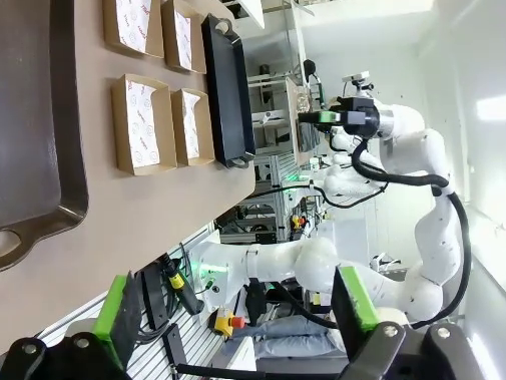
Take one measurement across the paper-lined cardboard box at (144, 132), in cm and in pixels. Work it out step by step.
Physical size: about 15.8 cm
Opposite edges: (139, 76), (148, 174)
Size in pixels = sqrt((148 - 139)^2 + (174 - 76)^2) = 98 px
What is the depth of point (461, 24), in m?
2.68
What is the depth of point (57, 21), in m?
0.37
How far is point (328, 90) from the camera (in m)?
4.49
